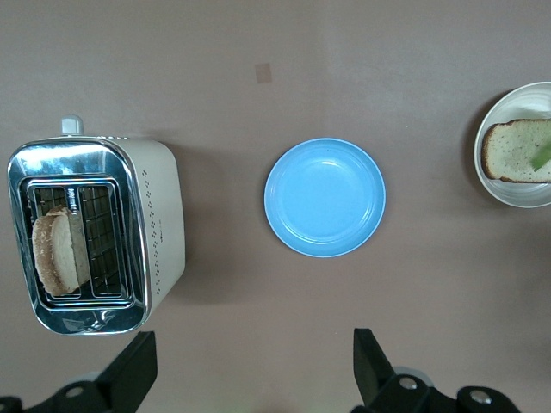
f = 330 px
Input: Does the blue plate fit in 14 inches of space side to side? Yes or no?
Output: yes
Input: How much distance separates the camera from the bread slice seen at [511, 144] (inches)?
Output: 21.1 inches or so.
